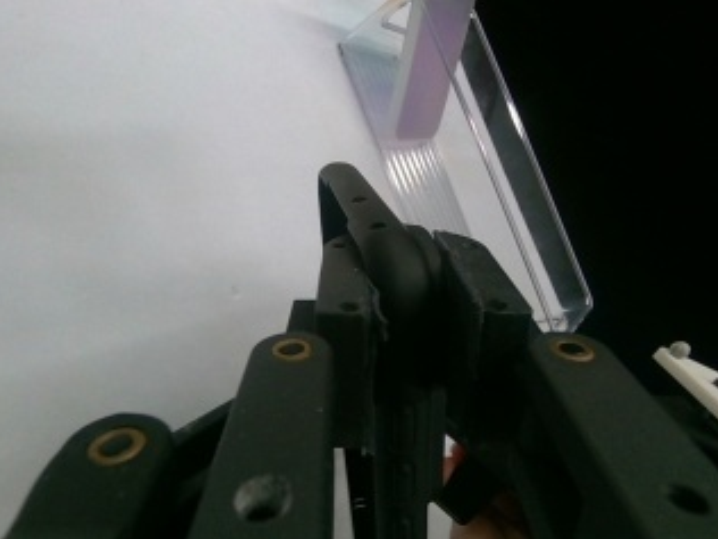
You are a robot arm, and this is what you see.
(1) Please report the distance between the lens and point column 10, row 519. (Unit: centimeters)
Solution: 14.1 cm
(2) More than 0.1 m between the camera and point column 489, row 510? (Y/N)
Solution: Y
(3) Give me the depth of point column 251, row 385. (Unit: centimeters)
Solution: 6.4 cm
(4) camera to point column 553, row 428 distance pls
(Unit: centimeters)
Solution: 6.3 cm
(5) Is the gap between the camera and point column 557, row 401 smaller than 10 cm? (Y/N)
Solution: Y
